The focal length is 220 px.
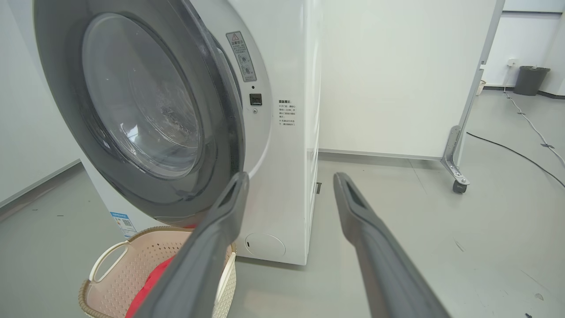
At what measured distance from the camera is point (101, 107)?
45.4 centimetres

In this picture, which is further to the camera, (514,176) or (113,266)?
(514,176)

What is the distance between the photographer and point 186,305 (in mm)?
51

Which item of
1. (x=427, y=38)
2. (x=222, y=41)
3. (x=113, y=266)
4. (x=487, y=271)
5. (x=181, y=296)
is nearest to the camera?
(x=181, y=296)

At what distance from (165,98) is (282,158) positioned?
0.276m

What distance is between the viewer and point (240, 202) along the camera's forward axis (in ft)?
0.289

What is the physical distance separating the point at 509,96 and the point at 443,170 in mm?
2154

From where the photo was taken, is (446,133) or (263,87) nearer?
(263,87)

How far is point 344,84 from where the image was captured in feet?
2.925

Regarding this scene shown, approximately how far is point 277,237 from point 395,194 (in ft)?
1.899

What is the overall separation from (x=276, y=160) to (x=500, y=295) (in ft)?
2.095

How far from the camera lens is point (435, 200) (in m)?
0.815

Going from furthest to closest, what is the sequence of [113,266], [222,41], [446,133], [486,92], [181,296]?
[486,92]
[446,133]
[113,266]
[222,41]
[181,296]

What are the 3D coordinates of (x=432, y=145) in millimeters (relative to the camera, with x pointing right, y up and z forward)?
(664, 57, 940)

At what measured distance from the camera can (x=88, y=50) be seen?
0.390 meters

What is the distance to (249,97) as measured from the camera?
38.3cm

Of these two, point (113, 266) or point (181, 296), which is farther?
point (113, 266)

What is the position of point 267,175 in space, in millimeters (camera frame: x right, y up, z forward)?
(-27, -34, 436)

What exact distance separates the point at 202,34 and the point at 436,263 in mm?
752

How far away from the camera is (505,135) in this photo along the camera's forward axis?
1325mm

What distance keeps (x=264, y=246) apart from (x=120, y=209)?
41.2 cm

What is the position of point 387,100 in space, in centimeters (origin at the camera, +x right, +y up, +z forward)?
(43.6, 24.0, 88.6)

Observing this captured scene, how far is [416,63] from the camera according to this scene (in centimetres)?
79.6
